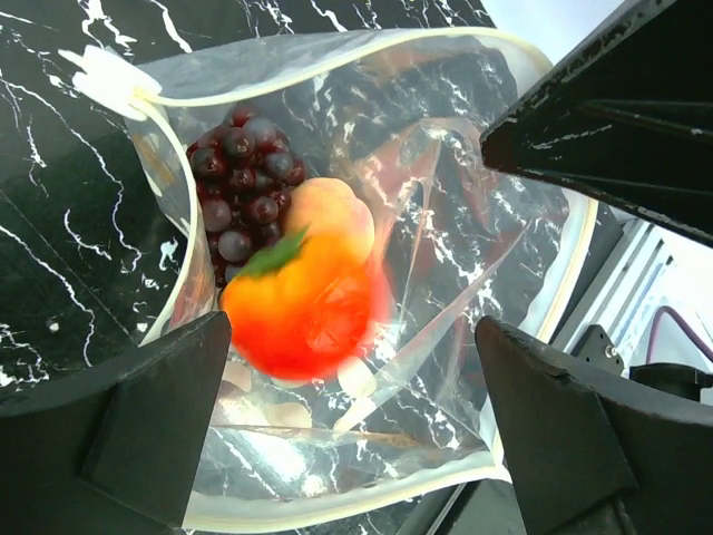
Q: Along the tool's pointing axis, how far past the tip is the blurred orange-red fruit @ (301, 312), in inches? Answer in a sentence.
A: The forward offset of the blurred orange-red fruit @ (301, 312) from the gripper's fingertips along the approach axis is 1.5 inches.
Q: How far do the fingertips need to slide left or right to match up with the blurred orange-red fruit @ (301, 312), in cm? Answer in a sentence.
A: The lateral move that lines the hand up with the blurred orange-red fruit @ (301, 312) is 2.6 centimetres left.
